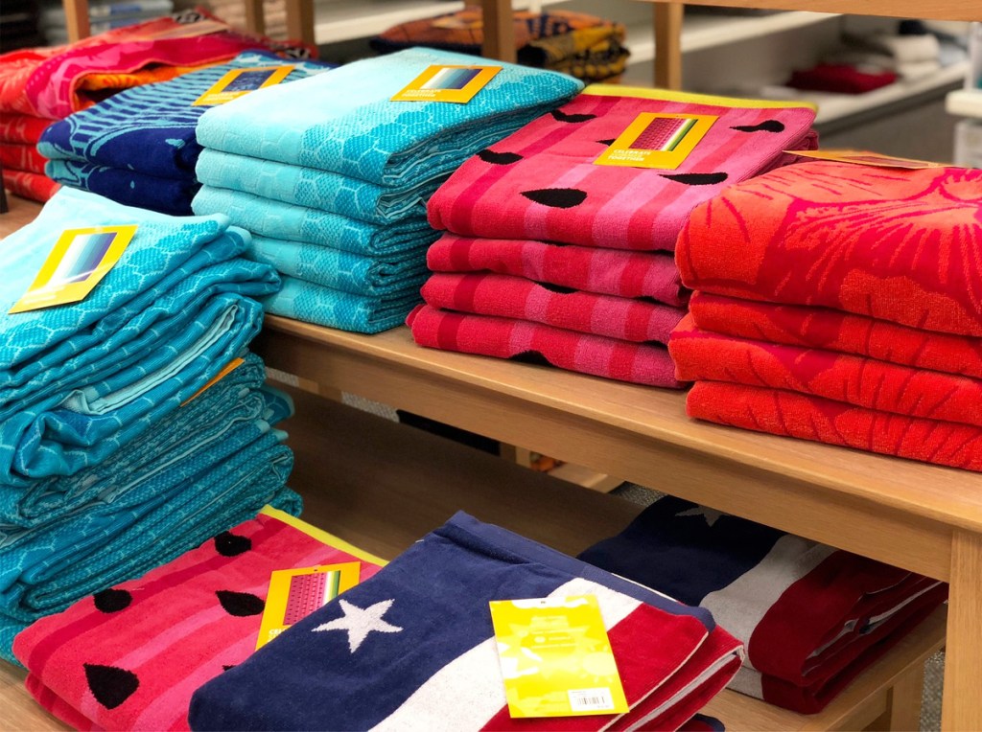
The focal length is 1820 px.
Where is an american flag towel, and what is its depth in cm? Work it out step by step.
Position in the image: (455, 654)
Opposite edges: (193, 697), (723, 631)
Apparent size = sqrt((723 - 193)^2 + (697 - 631)^2) = 534 px
True size: about 40.5 cm
Depth = focal length * true size / apparent size = 1820 * 40.5 / 534 = 138.0 cm
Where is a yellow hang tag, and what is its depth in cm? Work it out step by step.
Position in the image: (556, 657)
Opposite edges: (501, 601), (611, 714)
Apparent size = sqrt((611 - 501)^2 + (714 - 601)^2) = 158 px
True size: about 11.8 cm
Depth = focal length * true size / apparent size = 1820 * 11.8 / 158 = 135.9 cm
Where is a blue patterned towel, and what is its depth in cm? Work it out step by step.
Position in the image: (377, 122)
Opposite edges: (198, 136), (580, 86)
Apparent size = sqrt((580 - 198)^2 + (136 - 86)^2) = 385 px
True size: about 37.2 cm
Depth = focal length * true size / apparent size = 1820 * 37.2 / 385 = 175.9 cm
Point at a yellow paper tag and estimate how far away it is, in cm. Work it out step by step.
Position in the image: (865, 158)
Opposite edges: (784, 150), (944, 166)
Apparent size = sqrt((944 - 784)^2 + (166 - 150)^2) = 161 px
True size: about 13.9 cm
Depth = focal length * true size / apparent size = 1820 * 13.9 / 161 = 157.1 cm
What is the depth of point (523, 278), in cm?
164.5
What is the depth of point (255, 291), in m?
1.782
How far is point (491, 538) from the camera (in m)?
1.486
